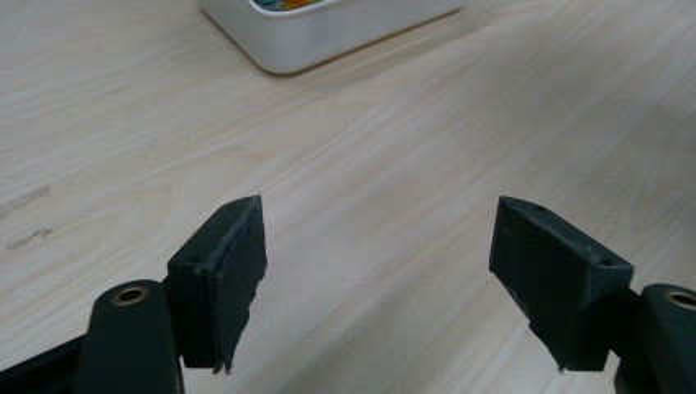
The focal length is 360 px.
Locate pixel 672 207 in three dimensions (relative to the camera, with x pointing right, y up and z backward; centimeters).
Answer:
(19.6, -0.6, -21.4)

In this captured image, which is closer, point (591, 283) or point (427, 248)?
point (591, 283)

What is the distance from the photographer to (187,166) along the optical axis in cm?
20.2

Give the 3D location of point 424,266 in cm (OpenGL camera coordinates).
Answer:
(3.8, -3.5, -18.0)

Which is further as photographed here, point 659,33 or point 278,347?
point 659,33

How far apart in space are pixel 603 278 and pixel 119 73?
0.943 feet

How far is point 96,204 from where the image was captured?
184mm

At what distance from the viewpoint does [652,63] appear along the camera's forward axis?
30.0cm

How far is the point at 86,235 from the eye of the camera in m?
0.174

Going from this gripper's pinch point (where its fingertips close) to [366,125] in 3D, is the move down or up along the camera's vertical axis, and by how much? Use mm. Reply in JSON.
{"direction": "up", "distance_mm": 54}

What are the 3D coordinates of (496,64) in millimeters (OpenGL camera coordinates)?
(118, 105, -281)

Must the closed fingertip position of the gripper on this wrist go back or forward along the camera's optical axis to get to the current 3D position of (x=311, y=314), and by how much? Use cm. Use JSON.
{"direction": "forward", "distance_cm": 4.9}

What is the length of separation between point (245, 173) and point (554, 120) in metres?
0.212

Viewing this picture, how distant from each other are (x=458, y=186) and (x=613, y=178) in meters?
0.103

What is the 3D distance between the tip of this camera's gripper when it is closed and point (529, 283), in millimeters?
46

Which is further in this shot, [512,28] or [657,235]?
[512,28]

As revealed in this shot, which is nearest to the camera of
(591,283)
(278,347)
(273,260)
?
(591,283)

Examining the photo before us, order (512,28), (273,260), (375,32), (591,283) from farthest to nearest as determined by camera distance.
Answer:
(512,28) → (375,32) → (273,260) → (591,283)

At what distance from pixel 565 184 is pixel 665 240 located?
0.194ft

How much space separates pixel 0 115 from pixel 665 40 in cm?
51.7

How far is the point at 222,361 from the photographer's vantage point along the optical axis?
6.9cm

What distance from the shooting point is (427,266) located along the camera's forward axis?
0.590ft

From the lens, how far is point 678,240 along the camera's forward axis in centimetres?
20.1

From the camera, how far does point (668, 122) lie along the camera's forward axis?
10.17 inches

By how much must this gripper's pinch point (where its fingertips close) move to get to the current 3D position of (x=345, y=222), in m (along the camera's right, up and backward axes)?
(-0.011, -0.006, -0.077)

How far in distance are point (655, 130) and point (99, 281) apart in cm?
35.7

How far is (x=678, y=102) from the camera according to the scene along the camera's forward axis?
0.893 feet
